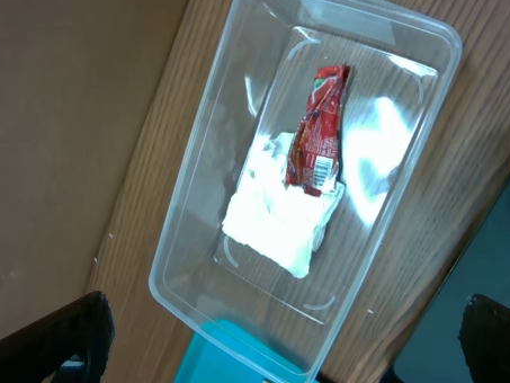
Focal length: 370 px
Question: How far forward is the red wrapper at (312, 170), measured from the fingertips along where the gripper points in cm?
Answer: 25.6 cm

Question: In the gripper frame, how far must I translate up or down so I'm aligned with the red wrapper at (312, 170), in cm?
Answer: Down by 7.0 cm

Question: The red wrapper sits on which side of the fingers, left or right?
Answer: Right

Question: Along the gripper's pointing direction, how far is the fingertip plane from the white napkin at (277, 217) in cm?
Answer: 26.5 cm

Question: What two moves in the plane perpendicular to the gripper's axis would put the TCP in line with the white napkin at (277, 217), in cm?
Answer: Left by 1.0 cm; down by 12.8 cm

